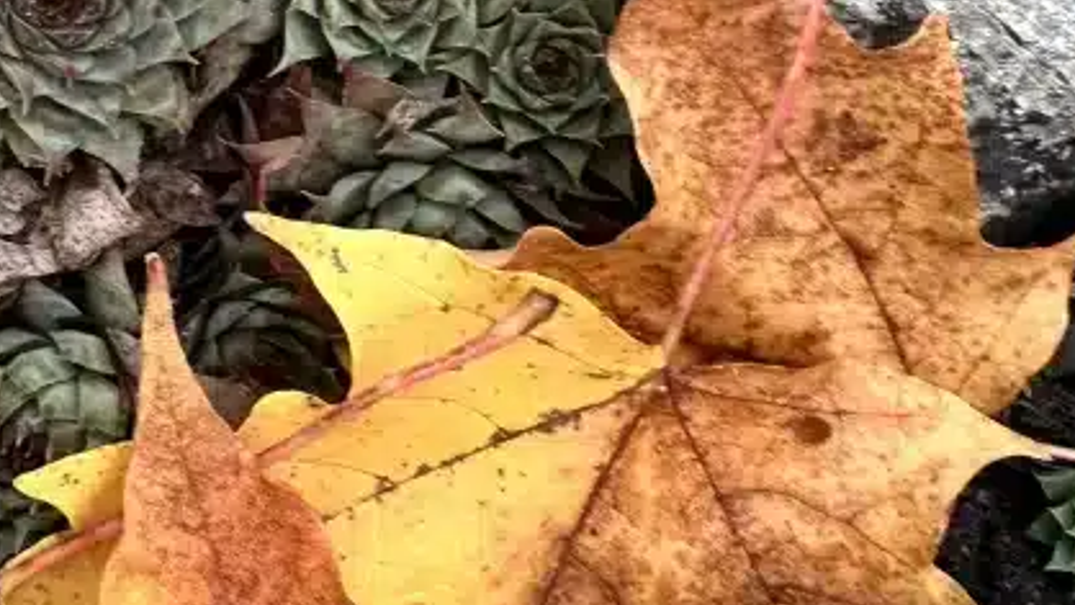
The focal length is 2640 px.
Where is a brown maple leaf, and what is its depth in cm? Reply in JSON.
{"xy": [816, 199], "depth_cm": 31.4}
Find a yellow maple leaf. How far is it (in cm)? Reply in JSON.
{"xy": [549, 495], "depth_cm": 30.6}
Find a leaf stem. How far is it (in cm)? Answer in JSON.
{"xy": [312, 428], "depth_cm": 30.3}
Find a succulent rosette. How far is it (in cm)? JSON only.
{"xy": [24, 16], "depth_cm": 32.5}
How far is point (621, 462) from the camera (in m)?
0.308
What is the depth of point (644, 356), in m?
0.309
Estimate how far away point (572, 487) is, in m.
0.306
